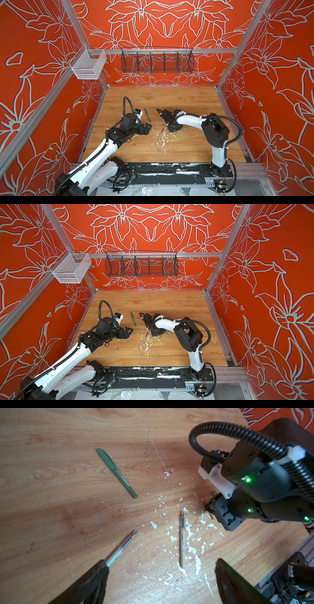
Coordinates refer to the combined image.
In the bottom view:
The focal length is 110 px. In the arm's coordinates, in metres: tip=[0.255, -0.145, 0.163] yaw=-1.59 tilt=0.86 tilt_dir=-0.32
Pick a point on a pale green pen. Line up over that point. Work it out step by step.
Pale green pen: at (121, 549)
Going straight down, the gripper lands at: (135, 553)
Error right in the image ≈ -0.028 m
Error up in the image ≈ 0.008 m
Image right, in the arm's axes = (cos(yaw), sin(yaw)) = (cos(-1.59), sin(-1.59)) = (-0.019, -1.000)
Image up, in the arm's axes = (-sin(yaw), cos(yaw)) = (1.000, -0.019)
Move = error right × image right + error up × image up = -0.028 × (-0.019, -1.000) + 0.008 × (1.000, -0.019) = (0.009, 0.028) m
Goal = tip + move = (0.255, -0.145) + (0.009, 0.028) = (0.264, -0.117) m
Length of the move = √(0.009² + 0.028²) = 0.029 m
Lined up before the move (within 0.02 m)? 0.029 ≥ 0.02, so no
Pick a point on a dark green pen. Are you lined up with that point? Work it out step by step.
Dark green pen: at (117, 473)
Going straight down, the gripper lands at: (135, 553)
Error right in the image ≈ -0.053 m
Error up in the image ≈ 0.162 m
Image right, in the arm's axes = (cos(yaw), sin(yaw)) = (cos(-1.59), sin(-1.59)) = (-0.019, -1.000)
Image up, in the arm's axes = (-sin(yaw), cos(yaw)) = (1.000, -0.019)
Move = error right × image right + error up × image up = -0.053 × (-0.019, -1.000) + 0.162 × (1.000, -0.019) = (0.163, 0.050) m
Goal = tip + move = (0.255, -0.145) + (0.163, 0.050) = (0.418, -0.095) m
Length of the move = √(0.163² + 0.050²) = 0.170 m
Lined up (within 0.02 m)? 0.170 ≥ 0.02, so no
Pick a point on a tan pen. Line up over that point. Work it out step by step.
Tan pen: at (182, 542)
Going straight down, the gripper lands at: (135, 553)
Error right in the image ≈ 0.107 m
Error up in the image ≈ 0.020 m
Image right, in the arm's axes = (cos(yaw), sin(yaw)) = (cos(-1.59), sin(-1.59)) = (-0.019, -1.000)
Image up, in the arm's axes = (-sin(yaw), cos(yaw)) = (1.000, -0.019)
Move = error right × image right + error up × image up = 0.107 × (-0.019, -1.000) + 0.020 × (1.000, -0.019) = (0.018, -0.107) m
Goal = tip + move = (0.255, -0.145) + (0.018, -0.107) = (0.273, -0.252) m
Length of the move = √(0.018² + (-0.107)²) = 0.109 m
Lined up before the move (within 0.02 m)? 0.109 ≥ 0.02, so no
